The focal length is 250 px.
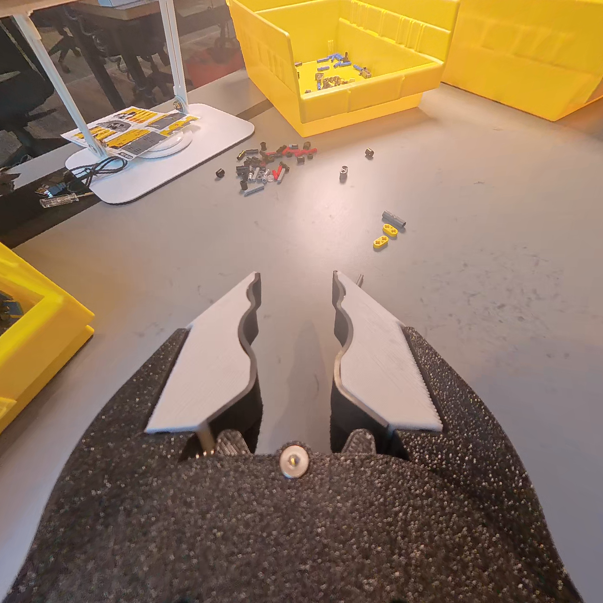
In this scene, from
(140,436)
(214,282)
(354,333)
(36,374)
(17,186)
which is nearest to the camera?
(140,436)

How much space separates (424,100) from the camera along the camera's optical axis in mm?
383

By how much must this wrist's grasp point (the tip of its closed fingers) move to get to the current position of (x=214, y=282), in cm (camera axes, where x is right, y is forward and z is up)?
(-7.7, 7.0, 0.3)

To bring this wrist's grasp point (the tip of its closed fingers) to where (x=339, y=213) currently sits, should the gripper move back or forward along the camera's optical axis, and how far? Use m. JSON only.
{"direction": "forward", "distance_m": 0.108}

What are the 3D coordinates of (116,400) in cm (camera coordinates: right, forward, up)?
(-5.0, 6.9, -2.7)

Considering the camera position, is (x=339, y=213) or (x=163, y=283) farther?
(x=339, y=213)

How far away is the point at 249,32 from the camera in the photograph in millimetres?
358

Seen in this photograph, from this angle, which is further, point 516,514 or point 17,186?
point 17,186

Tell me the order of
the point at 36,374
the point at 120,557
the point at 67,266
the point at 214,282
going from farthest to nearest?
the point at 67,266
the point at 214,282
the point at 36,374
the point at 120,557

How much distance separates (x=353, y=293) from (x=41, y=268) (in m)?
0.303

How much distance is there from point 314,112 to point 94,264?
0.970ft

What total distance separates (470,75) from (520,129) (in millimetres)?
127

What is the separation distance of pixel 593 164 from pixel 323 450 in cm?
40.9

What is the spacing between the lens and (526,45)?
0.999ft

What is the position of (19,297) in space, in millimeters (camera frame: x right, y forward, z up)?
(-221, 199, 3)

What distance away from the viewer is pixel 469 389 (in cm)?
7.2

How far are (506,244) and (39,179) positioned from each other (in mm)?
546

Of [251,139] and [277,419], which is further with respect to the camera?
[251,139]

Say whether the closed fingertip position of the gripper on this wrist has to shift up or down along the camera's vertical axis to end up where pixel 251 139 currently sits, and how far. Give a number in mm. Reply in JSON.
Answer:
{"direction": "up", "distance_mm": 212}

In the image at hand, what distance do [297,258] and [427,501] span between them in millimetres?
202

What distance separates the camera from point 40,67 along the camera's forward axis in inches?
53.25

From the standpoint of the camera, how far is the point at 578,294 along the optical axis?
19.4 centimetres

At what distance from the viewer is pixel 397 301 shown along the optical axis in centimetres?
20.1

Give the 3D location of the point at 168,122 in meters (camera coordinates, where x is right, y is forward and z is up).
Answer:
(-0.192, 0.367, 0.260)

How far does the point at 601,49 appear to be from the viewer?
0.850 feet

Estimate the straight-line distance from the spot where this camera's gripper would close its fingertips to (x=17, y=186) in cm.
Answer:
42.2

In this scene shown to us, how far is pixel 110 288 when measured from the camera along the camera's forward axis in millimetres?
225
